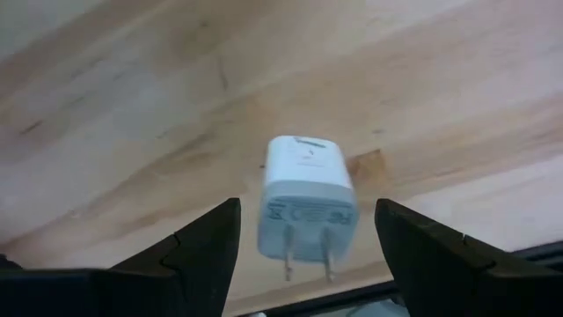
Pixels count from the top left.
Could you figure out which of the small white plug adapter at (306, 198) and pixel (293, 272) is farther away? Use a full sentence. In this photo, of the small white plug adapter at (306, 198) and pixel (293, 272), the more distant one is pixel (293, 272).
